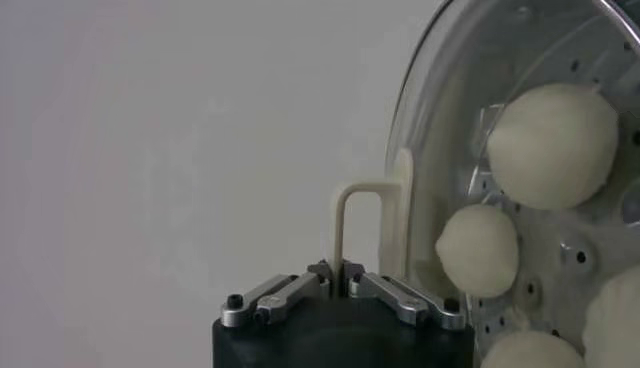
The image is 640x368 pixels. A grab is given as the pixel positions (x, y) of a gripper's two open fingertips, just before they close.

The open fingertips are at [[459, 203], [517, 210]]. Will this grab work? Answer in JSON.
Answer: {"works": false, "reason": "slips"}

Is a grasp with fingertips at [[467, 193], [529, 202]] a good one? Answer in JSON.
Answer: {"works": false, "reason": "slips"}

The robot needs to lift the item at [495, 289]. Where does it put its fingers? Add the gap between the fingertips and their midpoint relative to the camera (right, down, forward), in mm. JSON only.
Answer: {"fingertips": [[479, 302], [495, 202]], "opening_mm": 81, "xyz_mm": [130, 53, 255]}

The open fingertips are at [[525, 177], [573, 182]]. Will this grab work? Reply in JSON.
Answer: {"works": false, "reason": "too_narrow"}

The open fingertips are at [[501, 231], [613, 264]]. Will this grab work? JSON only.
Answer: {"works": false, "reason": "misses"}

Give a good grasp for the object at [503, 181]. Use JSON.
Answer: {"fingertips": [[529, 218], [535, 83]]}

